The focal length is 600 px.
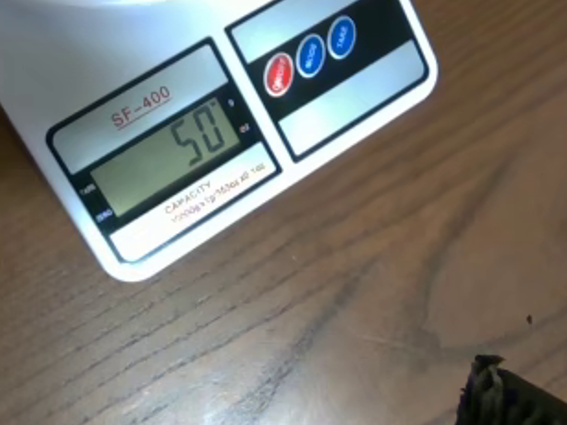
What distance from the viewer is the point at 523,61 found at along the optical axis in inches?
10.97

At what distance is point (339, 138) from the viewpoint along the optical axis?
0.231m

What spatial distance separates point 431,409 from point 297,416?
2.33 inches

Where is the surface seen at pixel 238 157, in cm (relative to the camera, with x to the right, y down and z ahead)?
(-1.7, -2.0, 21.5)

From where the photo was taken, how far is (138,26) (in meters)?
0.195

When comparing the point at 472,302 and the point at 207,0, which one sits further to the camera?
the point at 472,302

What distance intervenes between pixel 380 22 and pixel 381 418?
15.8 cm

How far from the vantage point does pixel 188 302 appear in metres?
0.227

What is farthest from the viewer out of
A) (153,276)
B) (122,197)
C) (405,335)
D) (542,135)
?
(542,135)

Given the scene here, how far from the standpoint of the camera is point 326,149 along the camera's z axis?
0.229 metres

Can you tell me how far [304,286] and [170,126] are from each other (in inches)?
3.36

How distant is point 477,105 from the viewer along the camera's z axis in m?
0.271

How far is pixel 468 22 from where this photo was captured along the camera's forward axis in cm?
26.9

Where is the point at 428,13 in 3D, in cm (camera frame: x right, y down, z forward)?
(6.0, -8.4, 26.2)

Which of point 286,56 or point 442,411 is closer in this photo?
point 286,56

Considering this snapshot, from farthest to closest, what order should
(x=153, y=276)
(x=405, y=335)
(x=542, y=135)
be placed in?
(x=542, y=135)
(x=405, y=335)
(x=153, y=276)

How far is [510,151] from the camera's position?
0.277 m

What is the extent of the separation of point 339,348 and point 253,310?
4.0 cm

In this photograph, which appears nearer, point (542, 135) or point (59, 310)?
point (59, 310)

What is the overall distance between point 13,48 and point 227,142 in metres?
0.079

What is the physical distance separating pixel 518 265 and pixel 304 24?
142 millimetres

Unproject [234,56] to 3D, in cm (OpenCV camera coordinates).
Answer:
(-1.8, -5.5, 21.0)

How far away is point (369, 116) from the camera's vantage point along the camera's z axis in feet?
0.771
